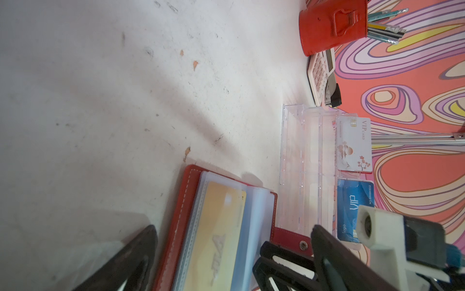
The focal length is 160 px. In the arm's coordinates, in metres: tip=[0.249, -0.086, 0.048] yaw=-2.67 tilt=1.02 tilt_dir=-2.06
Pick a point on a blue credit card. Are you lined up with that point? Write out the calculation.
Blue credit card: pixel (352, 208)
Spot straight below the gripper: (199, 224)
Offset right in the picture ≈ 0.247 m
Offset up in the picture ≈ -0.041 m, ignoring height (the point only appears above the landing spot because of the viewpoint)
Picture right, in the arm's axes = (cos(yaw), sin(yaw)) = (cos(-2.67), sin(-2.67)) = (-0.891, -0.454)
Picture up, in the arm's axes = (-sin(yaw), cos(yaw)) = (0.454, -0.891)
Move = offset right × picture right + offset up × picture up = 0.247 × (-0.891, -0.454) + (-0.041) × (0.454, -0.891) = (-0.239, -0.076) m
Target = tip + move = (0.249, -0.086) + (-0.239, -0.076) = (0.010, -0.162) m
Length of the move = √((-0.239)² + (-0.076)²) = 0.251 m
Lined up (within 0.02 m)? 0.251 ≥ 0.02, so no
